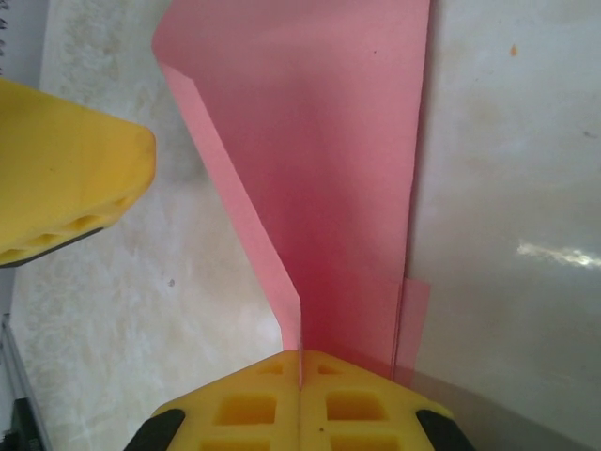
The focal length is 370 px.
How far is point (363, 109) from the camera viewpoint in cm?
9.3

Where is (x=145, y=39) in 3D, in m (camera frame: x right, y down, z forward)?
(-0.089, -0.108, 0.208)

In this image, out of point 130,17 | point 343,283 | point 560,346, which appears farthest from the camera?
point 130,17

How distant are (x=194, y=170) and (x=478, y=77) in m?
0.113

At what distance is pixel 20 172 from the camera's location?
9.0 centimetres

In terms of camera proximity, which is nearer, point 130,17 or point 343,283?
point 343,283

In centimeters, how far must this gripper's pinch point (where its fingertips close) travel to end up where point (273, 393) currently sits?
2.5

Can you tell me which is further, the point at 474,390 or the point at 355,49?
the point at 355,49

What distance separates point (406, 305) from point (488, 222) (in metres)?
0.025

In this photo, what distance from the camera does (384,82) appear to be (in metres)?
0.089

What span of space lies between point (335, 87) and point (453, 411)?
0.269ft

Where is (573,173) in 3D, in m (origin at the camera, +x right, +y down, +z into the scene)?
(0.046, -0.010, 0.062)

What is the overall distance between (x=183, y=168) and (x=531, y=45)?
133 millimetres

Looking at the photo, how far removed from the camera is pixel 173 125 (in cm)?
17.3

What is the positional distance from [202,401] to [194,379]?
84 millimetres

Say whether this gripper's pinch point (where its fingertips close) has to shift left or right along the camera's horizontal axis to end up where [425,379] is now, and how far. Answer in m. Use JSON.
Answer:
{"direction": "right", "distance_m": 0.026}

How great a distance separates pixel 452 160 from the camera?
77 mm

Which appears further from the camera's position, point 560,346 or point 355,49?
point 355,49

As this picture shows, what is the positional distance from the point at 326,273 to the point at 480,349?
0.136 feet

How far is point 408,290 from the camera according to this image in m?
0.082

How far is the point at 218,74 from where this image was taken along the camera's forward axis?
0.144 metres

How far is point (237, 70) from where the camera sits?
0.444ft

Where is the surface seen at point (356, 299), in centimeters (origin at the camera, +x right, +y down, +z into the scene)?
(1.4, 1.7, 9.1)

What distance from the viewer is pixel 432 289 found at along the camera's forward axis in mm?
78

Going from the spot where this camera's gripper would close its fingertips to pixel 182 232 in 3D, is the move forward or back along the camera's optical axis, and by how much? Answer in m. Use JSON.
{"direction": "forward", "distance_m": 0.065}

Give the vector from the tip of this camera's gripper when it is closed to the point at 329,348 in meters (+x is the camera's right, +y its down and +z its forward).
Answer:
(0.007, -0.005, 0.003)

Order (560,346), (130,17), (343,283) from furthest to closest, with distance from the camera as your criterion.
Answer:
1. (130,17)
2. (343,283)
3. (560,346)
